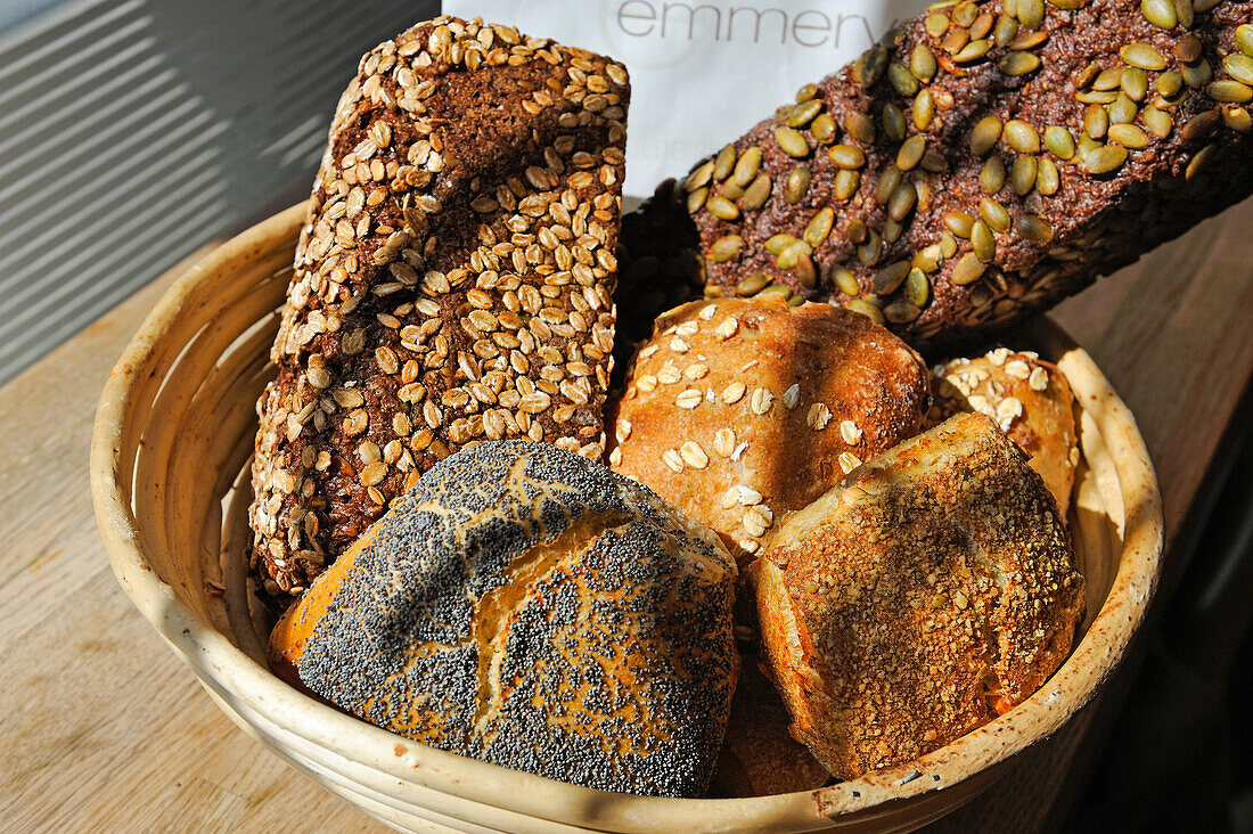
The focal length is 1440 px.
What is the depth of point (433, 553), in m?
0.338
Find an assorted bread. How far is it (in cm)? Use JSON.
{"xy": [531, 624], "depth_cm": 33.5}
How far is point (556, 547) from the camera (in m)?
0.343
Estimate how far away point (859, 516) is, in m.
0.349
